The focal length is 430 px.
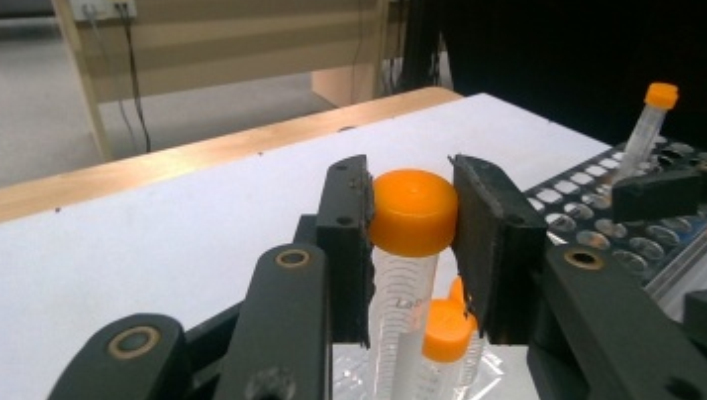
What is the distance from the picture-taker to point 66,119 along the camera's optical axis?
2119mm

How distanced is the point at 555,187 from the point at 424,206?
0.27 meters

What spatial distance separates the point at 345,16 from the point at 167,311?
5.520 ft

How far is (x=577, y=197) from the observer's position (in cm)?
31.3

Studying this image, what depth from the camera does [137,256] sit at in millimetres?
349

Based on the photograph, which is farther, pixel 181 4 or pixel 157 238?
pixel 181 4

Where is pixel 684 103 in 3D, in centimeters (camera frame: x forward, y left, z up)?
(94.6, -75.7, 22.0)

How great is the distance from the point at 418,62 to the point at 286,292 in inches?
65.70

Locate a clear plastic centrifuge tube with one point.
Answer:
(408, 214)

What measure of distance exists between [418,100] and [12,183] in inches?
66.10

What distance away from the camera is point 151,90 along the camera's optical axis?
1.50 m

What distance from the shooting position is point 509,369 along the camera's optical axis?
276 mm

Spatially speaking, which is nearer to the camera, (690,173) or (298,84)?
(690,173)

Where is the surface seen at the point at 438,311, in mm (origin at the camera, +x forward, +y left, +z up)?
(157, -31, -41)

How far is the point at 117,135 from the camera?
1.68 meters

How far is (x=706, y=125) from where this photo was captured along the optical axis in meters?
0.92

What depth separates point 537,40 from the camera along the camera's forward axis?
123.5 cm
